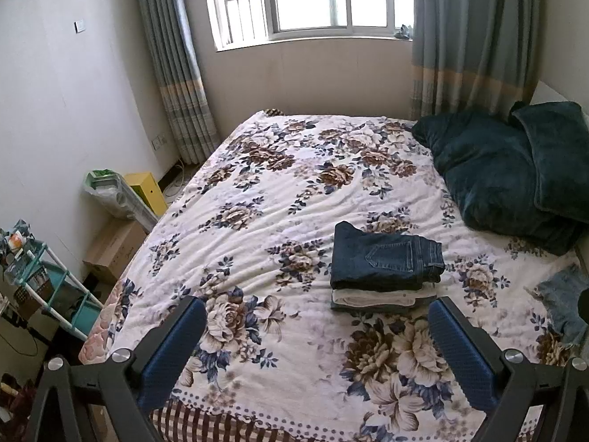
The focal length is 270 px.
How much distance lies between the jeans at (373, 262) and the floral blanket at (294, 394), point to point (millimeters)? I get 395 millimeters.
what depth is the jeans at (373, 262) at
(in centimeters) That's 69.9 centimeters.
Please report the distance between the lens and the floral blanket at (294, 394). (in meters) It's roughly 0.557 meters from the lens.
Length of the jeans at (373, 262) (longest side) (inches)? around 11.8 inches
